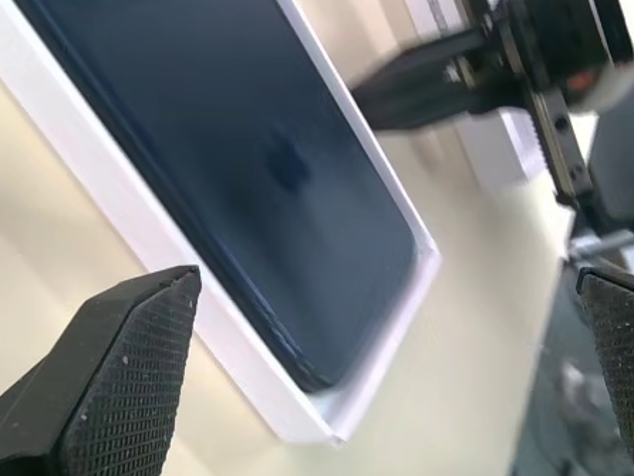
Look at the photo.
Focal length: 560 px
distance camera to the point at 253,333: 14.9 cm.
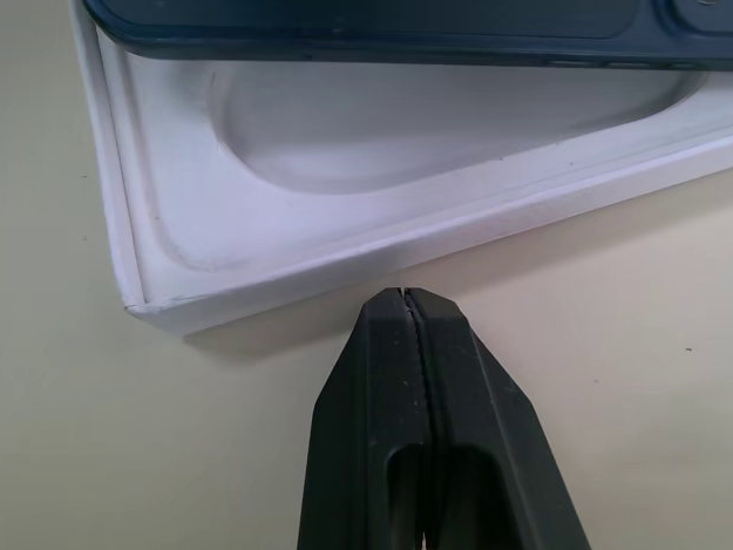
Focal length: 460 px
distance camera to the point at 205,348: 10.3 cm.
